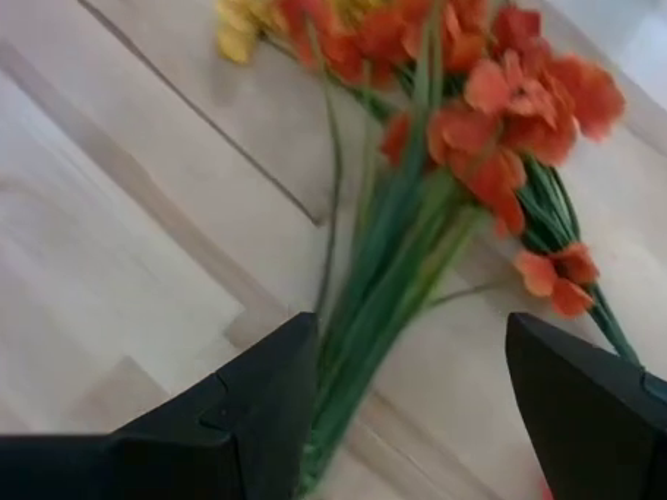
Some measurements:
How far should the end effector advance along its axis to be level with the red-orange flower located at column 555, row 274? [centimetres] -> 6.5 centimetres
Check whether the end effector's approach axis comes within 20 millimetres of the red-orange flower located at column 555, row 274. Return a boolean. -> False
